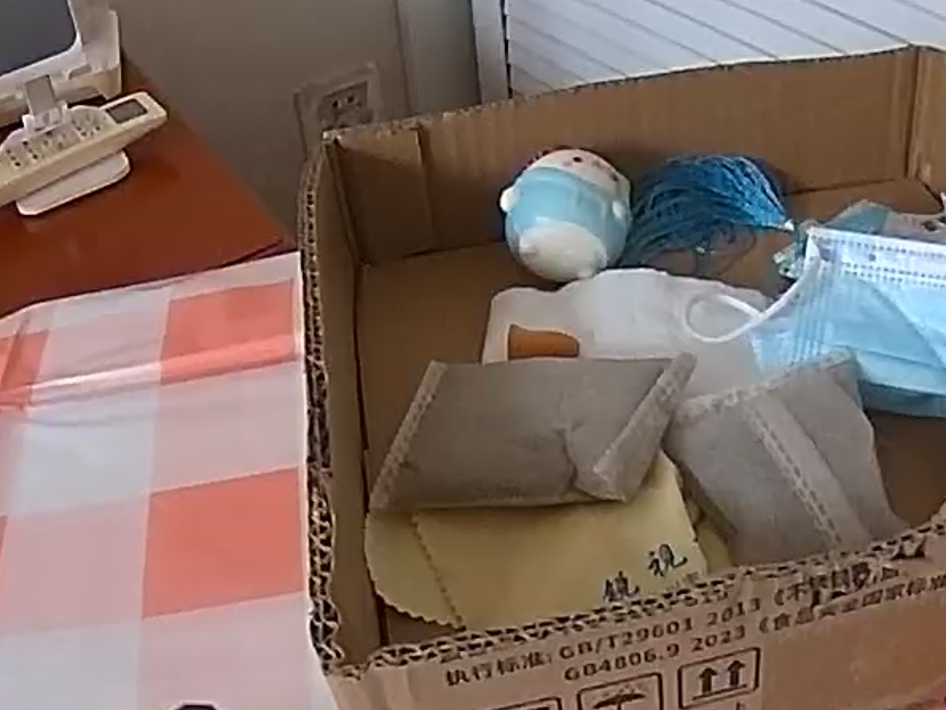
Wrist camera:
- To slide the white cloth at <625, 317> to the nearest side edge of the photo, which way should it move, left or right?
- Right.
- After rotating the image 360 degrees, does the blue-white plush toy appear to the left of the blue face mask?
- Yes.
